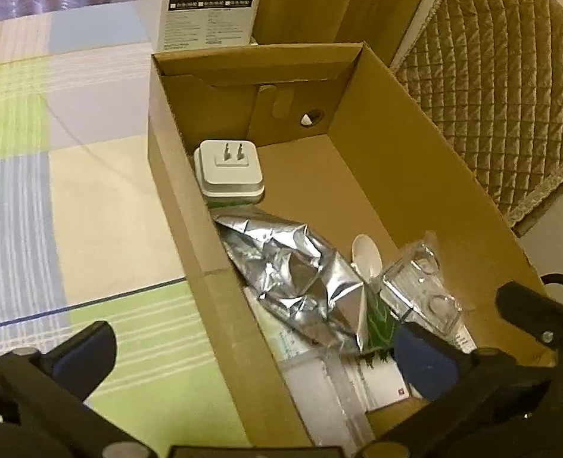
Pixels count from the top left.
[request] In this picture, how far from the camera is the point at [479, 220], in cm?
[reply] Approx. 33.6 centimeters.
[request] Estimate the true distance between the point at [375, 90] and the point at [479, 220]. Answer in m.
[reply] Approx. 0.167 meters.
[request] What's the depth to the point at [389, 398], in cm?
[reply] Approx. 32.4 centimeters.
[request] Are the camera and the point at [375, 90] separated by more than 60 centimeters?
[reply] No.
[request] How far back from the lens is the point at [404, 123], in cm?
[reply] Approx. 39.1 centimeters.
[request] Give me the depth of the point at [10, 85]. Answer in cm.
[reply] Approx. 44.0 centimeters.
